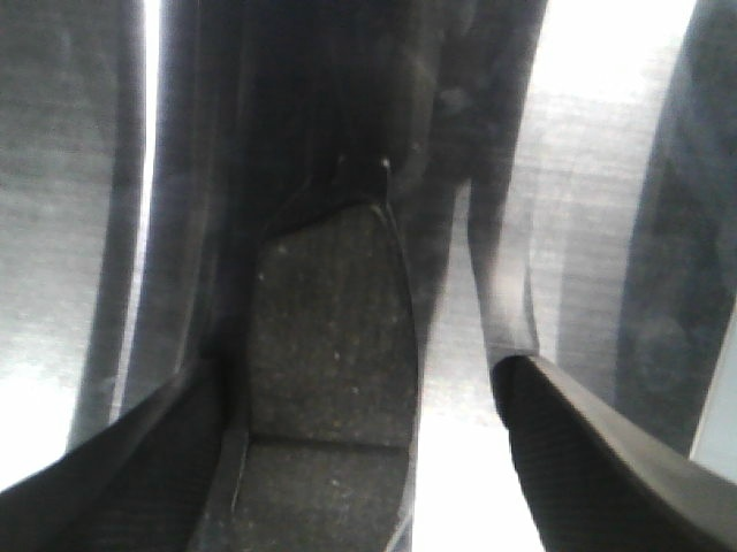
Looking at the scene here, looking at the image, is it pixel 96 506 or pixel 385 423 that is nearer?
pixel 96 506

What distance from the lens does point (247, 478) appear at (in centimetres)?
11.9

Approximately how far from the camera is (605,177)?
0.372 ft

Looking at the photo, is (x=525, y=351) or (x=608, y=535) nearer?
(x=608, y=535)

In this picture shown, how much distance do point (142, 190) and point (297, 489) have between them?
69mm

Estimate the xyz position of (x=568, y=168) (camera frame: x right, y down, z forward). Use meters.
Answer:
(0.040, -0.018, 0.113)

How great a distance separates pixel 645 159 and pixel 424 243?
0.151ft

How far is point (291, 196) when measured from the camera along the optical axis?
114 millimetres

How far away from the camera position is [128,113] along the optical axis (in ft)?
0.36

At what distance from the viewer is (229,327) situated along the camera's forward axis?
120mm

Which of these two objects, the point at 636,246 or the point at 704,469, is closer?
the point at 704,469

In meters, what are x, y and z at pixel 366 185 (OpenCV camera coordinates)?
(0.000, -0.015, 0.113)

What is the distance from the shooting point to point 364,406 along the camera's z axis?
117mm

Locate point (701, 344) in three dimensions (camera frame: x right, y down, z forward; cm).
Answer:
(7.1, 1.8, 12.2)

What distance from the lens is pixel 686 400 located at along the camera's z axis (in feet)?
0.41

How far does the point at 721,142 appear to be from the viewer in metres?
0.11

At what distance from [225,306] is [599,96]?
8.5 cm

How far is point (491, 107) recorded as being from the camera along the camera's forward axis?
109mm

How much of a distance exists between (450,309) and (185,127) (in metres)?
0.07

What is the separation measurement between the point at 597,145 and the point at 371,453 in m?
0.08

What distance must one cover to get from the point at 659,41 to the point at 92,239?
11.7cm
